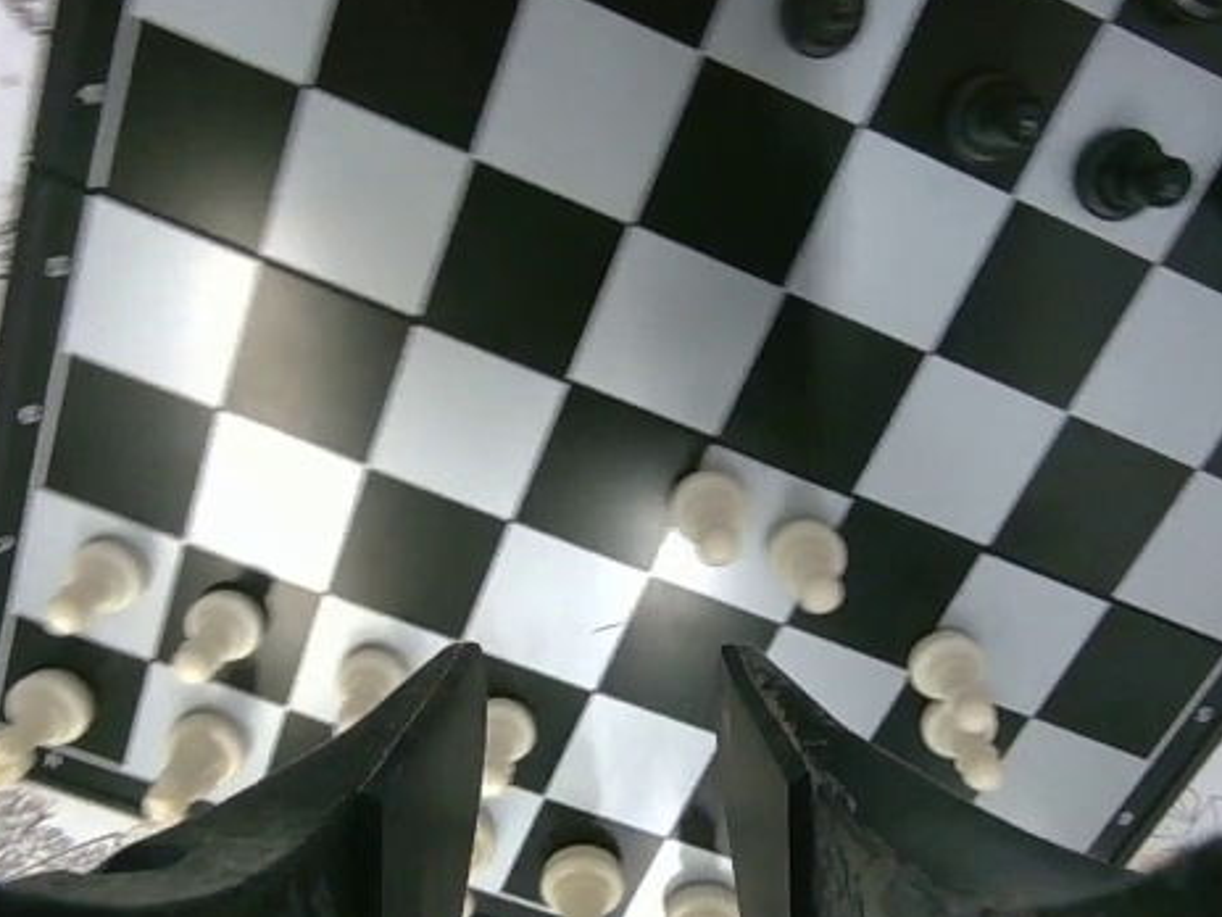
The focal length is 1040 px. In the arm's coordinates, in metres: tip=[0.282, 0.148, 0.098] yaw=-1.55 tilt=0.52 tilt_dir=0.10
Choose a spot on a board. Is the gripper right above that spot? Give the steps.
Board: pixel (649, 325)
Where the gripper would land: (613, 520)
Offset right in the picture ~ 0.008 m
Offset up in the picture ~ 0.040 m
Picture right, in the arm's axes = (cos(yaw), sin(yaw)) = (cos(-1.55), sin(-1.55)) = (0.021, -1.000)
Picture up, in the arm's axes = (-sin(yaw), cos(yaw)) = (1.000, 0.021)
Move = offset right * picture right + offset up * picture up = 0.008 * (0.021, -1.000) + 0.040 * (1.000, 0.021) = (0.040, -0.007) m
New position = tip + move = (0.282, 0.148) + (0.040, -0.007) = (0.322, 0.141) m
Distance to move = sqrt(0.040**2 + (-0.007)**2) = 0.041 m
Lined up (within 0.02 m)? 0.041 >= 0.02, so no
